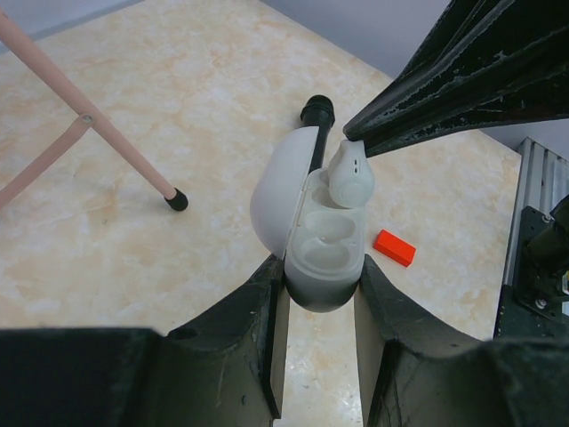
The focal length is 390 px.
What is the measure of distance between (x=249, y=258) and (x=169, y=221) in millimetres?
95

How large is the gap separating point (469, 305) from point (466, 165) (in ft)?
0.893

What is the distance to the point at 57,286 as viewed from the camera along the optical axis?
0.365 m

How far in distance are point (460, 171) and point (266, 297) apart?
60.2cm

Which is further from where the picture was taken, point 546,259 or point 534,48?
point 546,259

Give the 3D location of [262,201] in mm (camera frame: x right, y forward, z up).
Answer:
(-6, 112, 3)

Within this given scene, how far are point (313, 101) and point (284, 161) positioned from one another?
45.3 centimetres

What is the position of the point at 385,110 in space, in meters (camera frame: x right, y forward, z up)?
(0.032, 0.118, 0.032)

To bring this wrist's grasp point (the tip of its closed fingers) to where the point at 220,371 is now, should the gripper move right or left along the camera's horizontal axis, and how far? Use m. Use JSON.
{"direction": "left", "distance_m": 0.022}

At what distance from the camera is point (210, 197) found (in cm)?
46.2

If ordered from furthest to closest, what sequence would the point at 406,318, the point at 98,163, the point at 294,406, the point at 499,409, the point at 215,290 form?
the point at 98,163
the point at 215,290
the point at 294,406
the point at 406,318
the point at 499,409

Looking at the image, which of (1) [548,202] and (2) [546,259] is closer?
(2) [546,259]

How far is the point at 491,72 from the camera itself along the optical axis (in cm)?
9.5

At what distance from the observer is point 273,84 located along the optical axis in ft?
2.038

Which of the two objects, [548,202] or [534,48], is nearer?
[534,48]

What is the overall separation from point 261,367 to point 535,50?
0.316 ft

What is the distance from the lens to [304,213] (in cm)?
12.6

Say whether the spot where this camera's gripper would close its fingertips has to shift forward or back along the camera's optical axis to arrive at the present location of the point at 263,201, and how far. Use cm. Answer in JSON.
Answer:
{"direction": "back", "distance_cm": 3.6}

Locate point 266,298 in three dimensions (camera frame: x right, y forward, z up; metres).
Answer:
(-0.004, 0.097, -0.021)

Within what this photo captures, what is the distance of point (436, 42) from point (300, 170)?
0.214 ft

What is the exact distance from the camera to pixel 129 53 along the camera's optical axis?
576mm

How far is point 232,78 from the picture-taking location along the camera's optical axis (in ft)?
1.975

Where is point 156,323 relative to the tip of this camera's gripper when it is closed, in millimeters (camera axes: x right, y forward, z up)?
(-131, 217, -82)

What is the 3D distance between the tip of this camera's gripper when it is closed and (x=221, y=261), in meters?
0.282

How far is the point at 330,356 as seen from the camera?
38.4 centimetres

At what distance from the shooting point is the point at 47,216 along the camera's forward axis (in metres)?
0.401

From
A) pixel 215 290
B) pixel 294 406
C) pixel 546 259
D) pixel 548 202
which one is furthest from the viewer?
pixel 548 202
